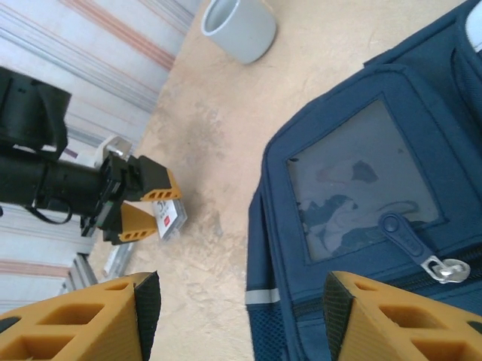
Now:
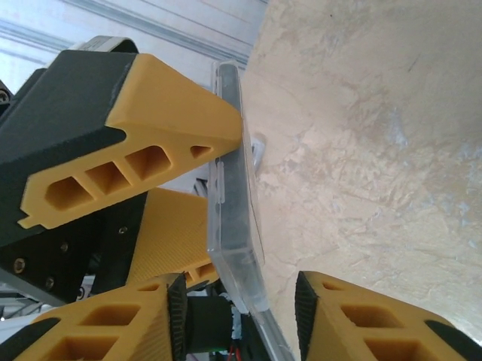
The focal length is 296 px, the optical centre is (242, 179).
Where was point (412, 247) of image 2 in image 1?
[223, 299]
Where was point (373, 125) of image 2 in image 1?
[207, 221]
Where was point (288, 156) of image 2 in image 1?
[157, 238]
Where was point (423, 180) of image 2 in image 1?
[228, 258]
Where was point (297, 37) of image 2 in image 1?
[168, 150]
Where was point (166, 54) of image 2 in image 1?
hidden
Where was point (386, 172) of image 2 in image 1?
[212, 252]
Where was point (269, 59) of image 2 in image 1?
hidden
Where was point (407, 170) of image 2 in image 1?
[222, 251]
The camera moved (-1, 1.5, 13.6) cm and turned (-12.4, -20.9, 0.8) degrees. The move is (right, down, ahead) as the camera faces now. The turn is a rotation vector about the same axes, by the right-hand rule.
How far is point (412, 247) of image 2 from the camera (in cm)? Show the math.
Match in image 1: (223, 299)
Lens distortion: small
Corrected for the turn = (223, 299) rotated by (12.4, 20.9, -0.8) degrees = (333, 232)
Disparity in x = 333 − 412 = -79 px
Pixels from centre = 333 − 242 = 91 px
Depth = (focal length × move right − pixels from centre × move ahead) ÷ disparity = (296 × (-1) − 91 × 13.6) ÷ (-79) = (-296 − 1237.6) ÷ (-79) = -1533.6 ÷ (-79) = 19.4 cm
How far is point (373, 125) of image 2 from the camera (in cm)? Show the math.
Match in image 1: (207, 221)
Lens distortion: small
Corrected for the turn = (207, 221) rotated by (12.4, 20.9, -0.8) degrees = (317, 156)
Disparity in x = 317 − 373 = -56 px
Pixels from centre = 317 − 242 = 75 px
Depth = (focal length × move right − pixels from centre × move ahead) ÷ disparity = (296 × (-1) − 75 × 13.6) ÷ (-56) = (-296 − 1020) ÷ (-56) = -1316 ÷ (-56) = 23.5 cm
